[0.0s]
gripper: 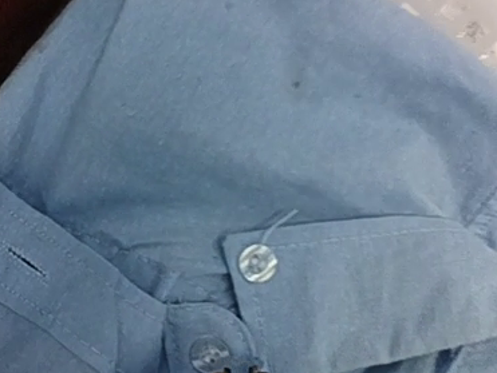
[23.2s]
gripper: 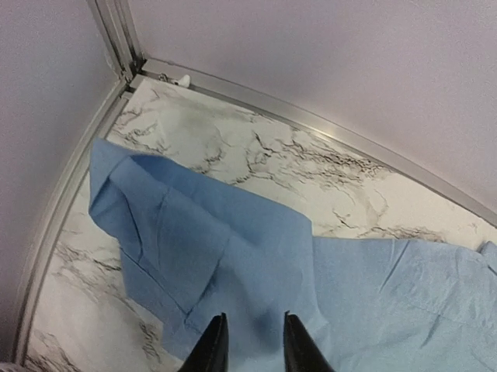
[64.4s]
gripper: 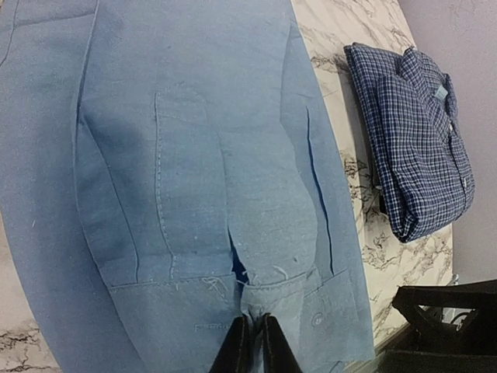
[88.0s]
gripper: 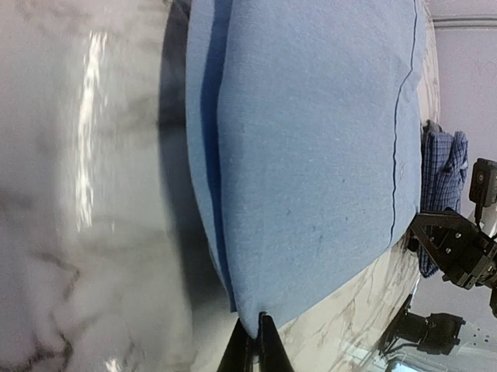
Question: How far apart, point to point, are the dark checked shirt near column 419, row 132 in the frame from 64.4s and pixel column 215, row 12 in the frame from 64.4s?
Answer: The distance from the dark checked shirt near column 419, row 132 in the frame from 64.4s to pixel column 215, row 12 in the frame from 64.4s is 226 millimetres.

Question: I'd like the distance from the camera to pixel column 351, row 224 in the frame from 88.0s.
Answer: The z-distance from the camera to pixel column 351, row 224 in the frame from 88.0s is 162 millimetres.

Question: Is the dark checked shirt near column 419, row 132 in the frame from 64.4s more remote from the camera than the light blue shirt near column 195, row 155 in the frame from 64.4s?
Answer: yes

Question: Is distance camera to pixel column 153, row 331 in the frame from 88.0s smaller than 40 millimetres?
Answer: no

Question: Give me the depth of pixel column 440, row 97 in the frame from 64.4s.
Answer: Pixel column 440, row 97 in the frame from 64.4s has a depth from the camera of 267 millimetres.

